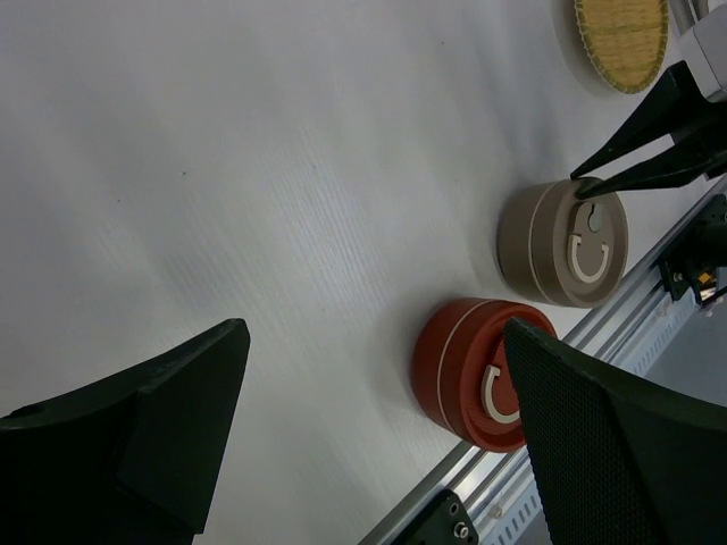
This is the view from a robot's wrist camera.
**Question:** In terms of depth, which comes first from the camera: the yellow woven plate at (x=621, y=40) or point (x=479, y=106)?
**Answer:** point (x=479, y=106)

